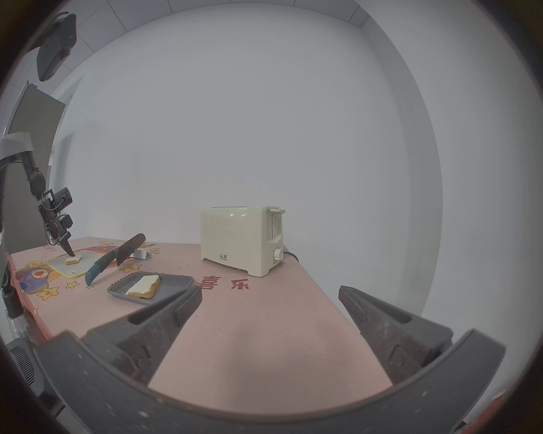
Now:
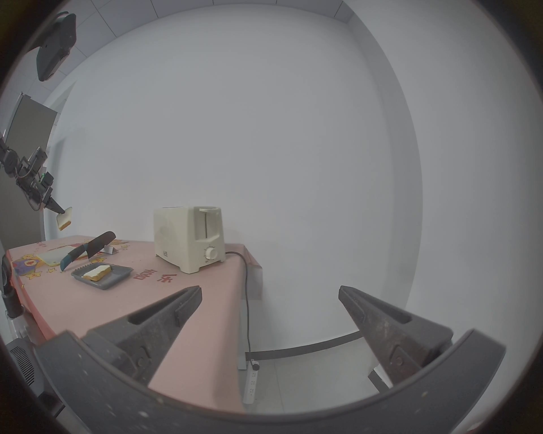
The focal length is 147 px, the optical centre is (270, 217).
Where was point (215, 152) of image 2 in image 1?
[254, 152]
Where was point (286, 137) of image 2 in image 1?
[320, 143]
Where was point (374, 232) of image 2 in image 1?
[391, 232]
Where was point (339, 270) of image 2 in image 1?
[364, 267]
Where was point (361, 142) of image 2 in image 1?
[381, 150]
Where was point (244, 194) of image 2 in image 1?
[284, 196]
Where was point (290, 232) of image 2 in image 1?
[325, 233]
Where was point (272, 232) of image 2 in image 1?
[310, 233]
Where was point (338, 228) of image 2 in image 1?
[364, 228]
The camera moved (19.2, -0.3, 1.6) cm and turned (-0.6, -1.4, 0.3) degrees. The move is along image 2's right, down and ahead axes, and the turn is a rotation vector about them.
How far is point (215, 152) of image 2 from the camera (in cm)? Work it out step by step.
In image 1: (254, 152)
Lens distortion: too large to triangulate
Estimated depth: about 60.5 cm
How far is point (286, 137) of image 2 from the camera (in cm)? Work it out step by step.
In image 1: (320, 143)
Lens distortion: too large to triangulate
Estimated depth: about 64.2 cm
